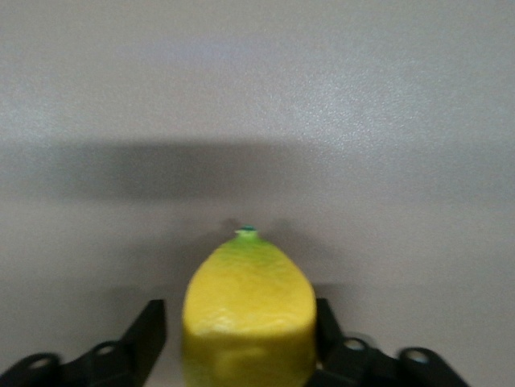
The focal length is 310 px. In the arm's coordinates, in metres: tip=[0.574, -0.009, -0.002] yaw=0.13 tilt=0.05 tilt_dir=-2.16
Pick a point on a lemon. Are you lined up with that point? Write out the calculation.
Lemon: pixel (247, 307)
Where the gripper would land: (239, 307)
Offset right in the picture ≈ 0.009 m
Offset up in the picture ≈ 0.028 m
Picture right, in the arm's axes = (cos(yaw), sin(yaw)) = (cos(0.13), sin(0.13)) = (0.992, 0.130)
Picture up, in the arm's axes = (-sin(yaw), cos(yaw)) = (-0.130, 0.992)
Move = offset right · picture right + offset up · picture up = 0.009 · (0.992, 0.130) + 0.028 · (-0.130, 0.992) = (0.005, 0.029) m
New position = tip + move = (0.574, -0.009) + (0.005, 0.029) = (0.579, 0.020) m
Length of the move = √(0.005² + 0.029²) = 0.029 m
Lined up (within 0.02 m)? 0.029 ≥ 0.02, so no
